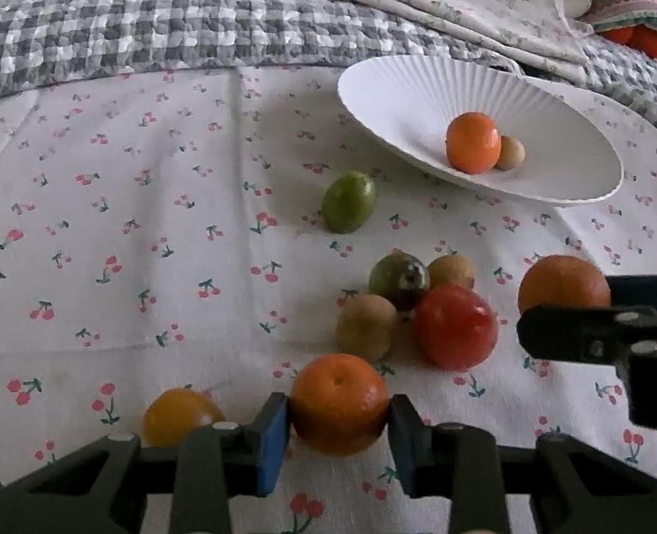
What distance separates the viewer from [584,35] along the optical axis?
0.54 meters

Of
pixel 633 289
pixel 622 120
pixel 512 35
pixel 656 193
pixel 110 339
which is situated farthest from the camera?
pixel 512 35

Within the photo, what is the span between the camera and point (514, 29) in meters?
0.50

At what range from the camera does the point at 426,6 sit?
1.508 ft

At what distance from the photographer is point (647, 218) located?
0.32m

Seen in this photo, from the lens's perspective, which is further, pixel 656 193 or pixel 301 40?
pixel 301 40

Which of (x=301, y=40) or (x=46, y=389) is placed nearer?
(x=46, y=389)

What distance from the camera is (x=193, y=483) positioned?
7.6 centimetres

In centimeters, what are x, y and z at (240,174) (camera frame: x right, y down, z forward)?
(-5.6, -5.8, 29.5)

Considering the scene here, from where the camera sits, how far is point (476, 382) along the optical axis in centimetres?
20.0

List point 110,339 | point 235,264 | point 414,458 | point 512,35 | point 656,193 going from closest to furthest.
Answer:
point 414,458 < point 110,339 < point 235,264 < point 656,193 < point 512,35

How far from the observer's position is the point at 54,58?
0.36m

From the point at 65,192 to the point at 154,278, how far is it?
0.360ft

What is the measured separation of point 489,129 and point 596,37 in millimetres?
507

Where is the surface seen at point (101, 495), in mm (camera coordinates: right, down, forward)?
(-38, 38, 67)

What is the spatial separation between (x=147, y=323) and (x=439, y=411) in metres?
0.13

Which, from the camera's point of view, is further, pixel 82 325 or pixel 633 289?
pixel 82 325

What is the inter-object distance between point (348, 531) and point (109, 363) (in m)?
0.12

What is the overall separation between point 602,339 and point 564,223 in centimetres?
19.9

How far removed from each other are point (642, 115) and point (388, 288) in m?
0.42

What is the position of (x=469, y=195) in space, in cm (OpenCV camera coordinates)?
(9.5, -4.9, 31.0)

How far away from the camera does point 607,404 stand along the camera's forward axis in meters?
0.20

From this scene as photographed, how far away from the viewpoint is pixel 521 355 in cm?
21.3
